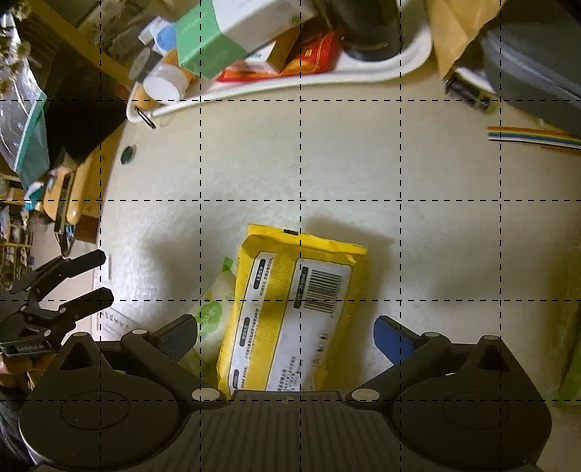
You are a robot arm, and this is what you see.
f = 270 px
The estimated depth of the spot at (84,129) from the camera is 44 centimeters.
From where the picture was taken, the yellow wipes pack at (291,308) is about 17 centimeters away.
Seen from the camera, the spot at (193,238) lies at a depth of 27 centimeters.
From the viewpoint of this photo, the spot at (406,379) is 6 centimeters away.
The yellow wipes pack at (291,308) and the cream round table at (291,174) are 12 centimeters apart.
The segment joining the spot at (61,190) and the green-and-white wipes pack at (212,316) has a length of 63 centimeters.
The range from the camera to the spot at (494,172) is 16 centimeters.
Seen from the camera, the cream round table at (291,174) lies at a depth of 23 centimeters.
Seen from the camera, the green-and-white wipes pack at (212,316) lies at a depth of 22 centimeters.
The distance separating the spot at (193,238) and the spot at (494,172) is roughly 28 centimeters.
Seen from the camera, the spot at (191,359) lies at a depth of 23 centimeters.
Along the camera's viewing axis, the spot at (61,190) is 51 centimeters out.
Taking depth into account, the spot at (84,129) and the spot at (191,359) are 56 centimeters apart.
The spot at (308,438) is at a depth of 4 centimeters.
